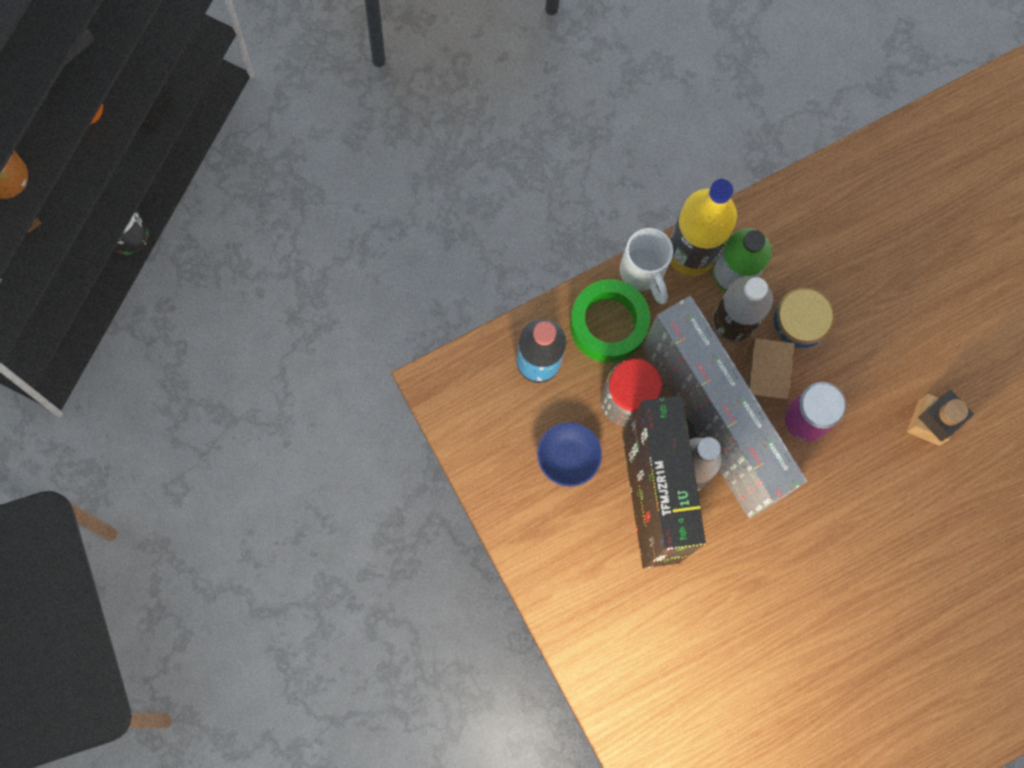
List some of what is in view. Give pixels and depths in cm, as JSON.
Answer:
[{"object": "can", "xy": [815, 411], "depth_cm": 241.5}]

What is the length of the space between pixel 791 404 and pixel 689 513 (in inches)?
13.98

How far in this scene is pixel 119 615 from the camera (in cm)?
336.9

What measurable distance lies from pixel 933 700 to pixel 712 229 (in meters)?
0.74

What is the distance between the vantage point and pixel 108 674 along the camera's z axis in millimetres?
2895

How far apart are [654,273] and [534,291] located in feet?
3.48

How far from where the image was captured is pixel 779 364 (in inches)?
97.93

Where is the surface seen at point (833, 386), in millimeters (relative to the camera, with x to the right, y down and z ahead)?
(450, 4, 2424)

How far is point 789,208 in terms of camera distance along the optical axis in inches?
102.34

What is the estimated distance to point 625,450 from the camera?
8.222 ft

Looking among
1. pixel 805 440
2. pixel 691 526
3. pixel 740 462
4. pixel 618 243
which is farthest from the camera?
pixel 618 243

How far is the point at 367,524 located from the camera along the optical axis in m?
3.42

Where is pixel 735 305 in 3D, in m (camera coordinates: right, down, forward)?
(0.311, -0.109, 2.411)

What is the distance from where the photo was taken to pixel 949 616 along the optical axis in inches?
97.93

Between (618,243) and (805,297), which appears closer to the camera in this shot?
(805,297)

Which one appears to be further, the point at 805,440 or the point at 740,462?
the point at 805,440

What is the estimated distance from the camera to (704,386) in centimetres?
233.9

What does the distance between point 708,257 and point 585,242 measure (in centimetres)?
107.8
